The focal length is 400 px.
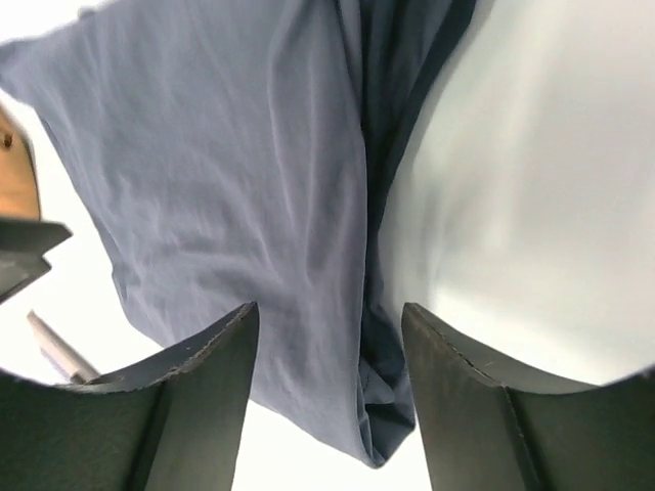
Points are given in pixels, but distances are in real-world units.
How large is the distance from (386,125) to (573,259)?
0.085m

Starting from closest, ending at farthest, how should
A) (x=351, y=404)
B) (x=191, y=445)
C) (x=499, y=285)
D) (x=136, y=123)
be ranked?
(x=191, y=445), (x=499, y=285), (x=351, y=404), (x=136, y=123)

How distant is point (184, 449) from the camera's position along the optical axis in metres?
0.079

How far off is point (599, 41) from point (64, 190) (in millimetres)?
474

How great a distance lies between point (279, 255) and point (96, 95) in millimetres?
196

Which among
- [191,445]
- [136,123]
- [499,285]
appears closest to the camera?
[191,445]

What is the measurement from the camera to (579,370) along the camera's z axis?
15.0 cm

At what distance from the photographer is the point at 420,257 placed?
17.9 cm

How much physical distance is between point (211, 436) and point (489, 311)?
12.2 centimetres

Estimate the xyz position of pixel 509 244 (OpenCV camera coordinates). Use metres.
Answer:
(0.069, 0.001, 0.152)

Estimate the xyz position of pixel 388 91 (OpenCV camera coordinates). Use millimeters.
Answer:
(21, -56, 143)

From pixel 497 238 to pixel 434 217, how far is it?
0.028 metres

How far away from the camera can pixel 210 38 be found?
0.200m

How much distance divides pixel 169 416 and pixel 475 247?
0.131 m

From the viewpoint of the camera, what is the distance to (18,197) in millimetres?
445

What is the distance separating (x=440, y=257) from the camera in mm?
173

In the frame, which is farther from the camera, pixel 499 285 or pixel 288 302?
pixel 288 302

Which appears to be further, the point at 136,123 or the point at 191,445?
the point at 136,123

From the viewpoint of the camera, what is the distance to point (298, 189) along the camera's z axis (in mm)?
190

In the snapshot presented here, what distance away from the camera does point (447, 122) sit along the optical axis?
0.150 meters

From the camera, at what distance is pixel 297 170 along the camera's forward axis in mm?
185

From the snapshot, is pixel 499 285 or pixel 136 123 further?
pixel 136 123

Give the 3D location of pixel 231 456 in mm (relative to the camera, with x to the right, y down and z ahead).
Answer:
(-29, 62, 111)
